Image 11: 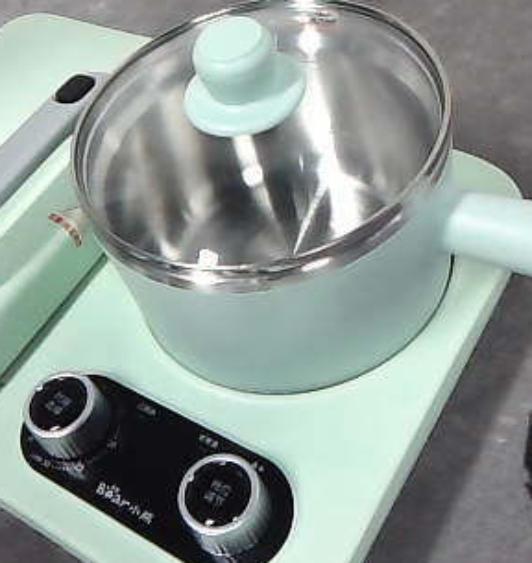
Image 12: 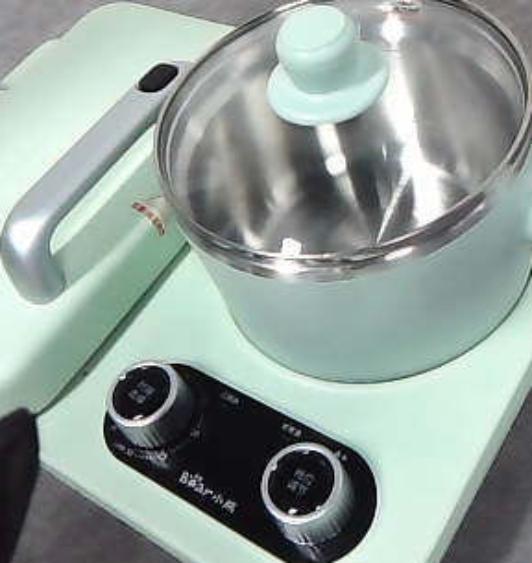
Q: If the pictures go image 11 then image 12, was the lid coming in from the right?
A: No
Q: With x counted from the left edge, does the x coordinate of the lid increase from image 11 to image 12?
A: Yes
